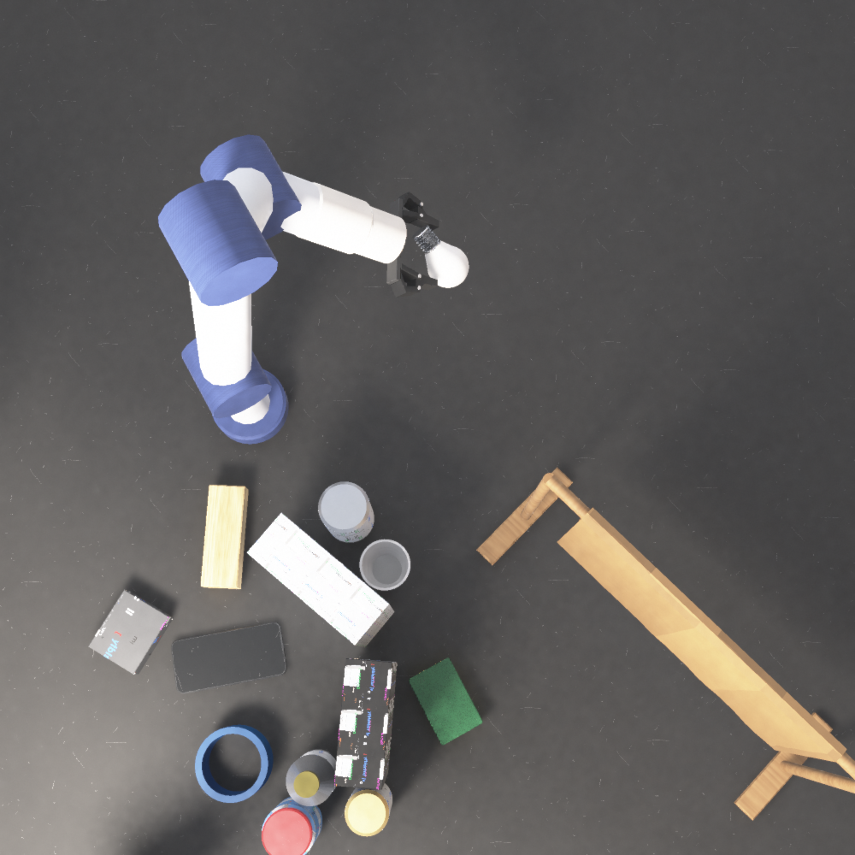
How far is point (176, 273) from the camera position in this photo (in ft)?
5.165

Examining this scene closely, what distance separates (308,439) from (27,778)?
578 millimetres

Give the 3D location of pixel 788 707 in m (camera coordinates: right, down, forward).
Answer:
(0.376, 0.292, 1.132)

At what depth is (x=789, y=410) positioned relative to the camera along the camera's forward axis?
5.024 feet

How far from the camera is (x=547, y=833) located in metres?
1.412

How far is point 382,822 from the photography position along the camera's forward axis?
1288 millimetres

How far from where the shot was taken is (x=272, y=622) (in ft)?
4.795

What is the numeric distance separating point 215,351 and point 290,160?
523 mm

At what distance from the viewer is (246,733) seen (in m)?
1.392

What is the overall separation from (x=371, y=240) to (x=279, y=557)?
0.385 m

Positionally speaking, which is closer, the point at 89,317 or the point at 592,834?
the point at 592,834

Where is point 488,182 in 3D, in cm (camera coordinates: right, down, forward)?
(9.0, -36.1, 160.4)

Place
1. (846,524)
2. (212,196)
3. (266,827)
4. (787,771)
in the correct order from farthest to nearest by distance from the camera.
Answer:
(846,524)
(787,771)
(266,827)
(212,196)

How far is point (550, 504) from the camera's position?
1.492 m

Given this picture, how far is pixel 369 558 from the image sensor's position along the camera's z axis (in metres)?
1.449

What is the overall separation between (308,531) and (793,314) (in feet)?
2.483

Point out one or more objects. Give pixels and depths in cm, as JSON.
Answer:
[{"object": "can", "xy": [346, 511], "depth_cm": 137.8}, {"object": "box", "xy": [131, 632], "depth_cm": 143.9}]

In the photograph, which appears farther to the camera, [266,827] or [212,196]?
[266,827]
